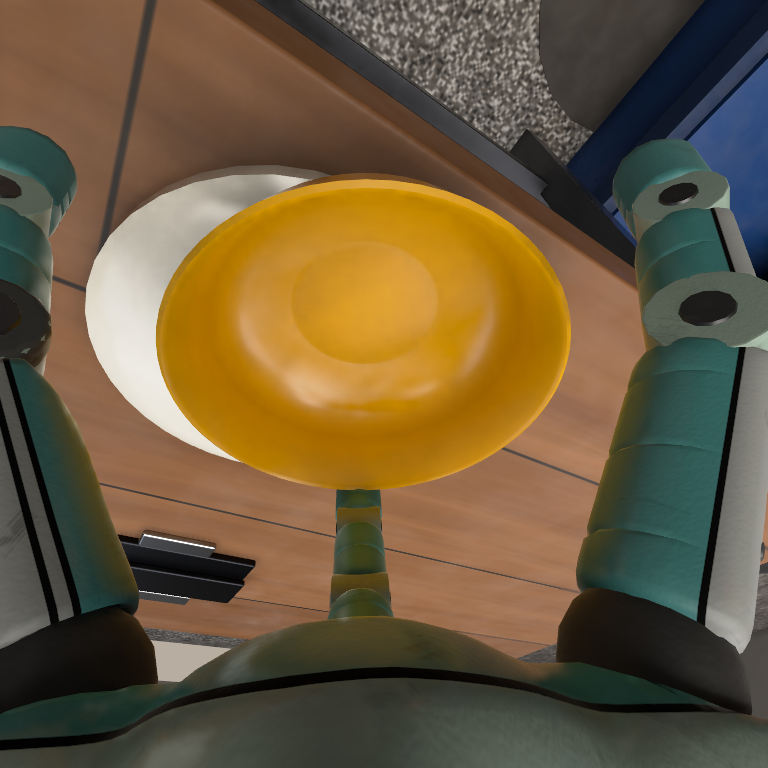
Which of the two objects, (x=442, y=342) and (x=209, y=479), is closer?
(x=442, y=342)

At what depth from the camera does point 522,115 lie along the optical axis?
0.858 metres

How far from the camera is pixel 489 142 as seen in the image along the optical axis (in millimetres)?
694

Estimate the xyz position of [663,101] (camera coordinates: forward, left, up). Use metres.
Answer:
(0.749, -0.466, 0.471)

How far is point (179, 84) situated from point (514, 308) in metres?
0.120

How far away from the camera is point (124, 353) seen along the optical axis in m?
0.181

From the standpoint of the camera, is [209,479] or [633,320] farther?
[209,479]

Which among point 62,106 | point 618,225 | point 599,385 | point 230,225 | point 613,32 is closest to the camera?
point 230,225

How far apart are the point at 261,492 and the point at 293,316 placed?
0.511 ft

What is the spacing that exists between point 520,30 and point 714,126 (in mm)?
354

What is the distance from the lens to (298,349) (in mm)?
173

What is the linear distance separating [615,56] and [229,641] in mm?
3470

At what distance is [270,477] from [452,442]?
0.138 meters

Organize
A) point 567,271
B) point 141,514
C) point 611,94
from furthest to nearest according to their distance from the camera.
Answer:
point 611,94 > point 141,514 > point 567,271

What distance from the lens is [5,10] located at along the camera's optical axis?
11.6 centimetres

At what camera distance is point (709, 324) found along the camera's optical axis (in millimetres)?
66

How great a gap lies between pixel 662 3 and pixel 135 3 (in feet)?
3.218

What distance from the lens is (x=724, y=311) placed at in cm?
6.6

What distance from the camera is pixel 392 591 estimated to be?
1.336 ft

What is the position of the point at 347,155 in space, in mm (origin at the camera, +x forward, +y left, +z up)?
(145, 12, 74)

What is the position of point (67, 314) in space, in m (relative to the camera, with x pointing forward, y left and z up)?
(0.182, 0.128, 0.028)

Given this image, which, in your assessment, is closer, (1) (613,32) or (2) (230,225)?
(2) (230,225)

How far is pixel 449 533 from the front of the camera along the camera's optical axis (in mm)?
333
